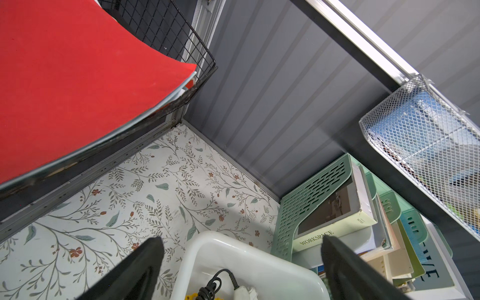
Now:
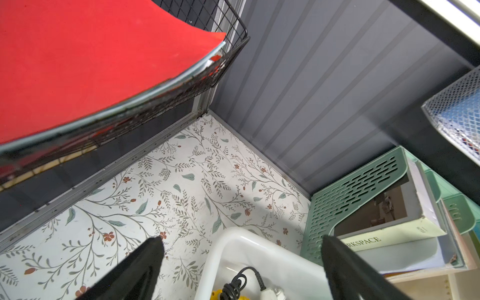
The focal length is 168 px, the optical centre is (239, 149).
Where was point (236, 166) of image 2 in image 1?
[210, 175]
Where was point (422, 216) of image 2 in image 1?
[360, 209]
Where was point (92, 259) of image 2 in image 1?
[57, 278]
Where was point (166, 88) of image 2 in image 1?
[147, 116]
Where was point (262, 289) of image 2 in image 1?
[235, 288]
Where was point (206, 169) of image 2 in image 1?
[181, 178]
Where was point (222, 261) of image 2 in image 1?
[198, 266]
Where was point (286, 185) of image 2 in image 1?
[258, 190]
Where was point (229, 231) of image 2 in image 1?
[204, 234]
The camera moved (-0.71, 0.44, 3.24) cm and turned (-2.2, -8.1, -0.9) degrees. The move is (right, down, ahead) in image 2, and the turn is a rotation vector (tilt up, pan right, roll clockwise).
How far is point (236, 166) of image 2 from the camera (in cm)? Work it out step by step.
Match in image 1: (210, 175)
Lens distortion: small
With the camera's turn undone = (210, 175) rotated by (2.2, 8.1, 0.9) degrees = (234, 168)
Parallax in x = 234 - 236 = -2 px, too small to triangulate
Depth by eye ~ 50.0 cm
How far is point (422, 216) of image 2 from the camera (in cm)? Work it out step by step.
Match in image 1: (360, 209)
Lens distortion: small
With the camera's turn undone = (360, 209) rotated by (2.2, 8.1, 0.9) degrees = (397, 211)
Parallax in x = 397 - 422 = -25 px
Pixels from centre = 397 - 239 = 158 px
Depth = (focal length * move right - pixels from centre * move ahead) / parallax = (168 * (-0.71) - 158 * 3.24) / (-25) = (-119.28 - 511.92) / (-25) = -631.2 / (-25) = 25.2 cm
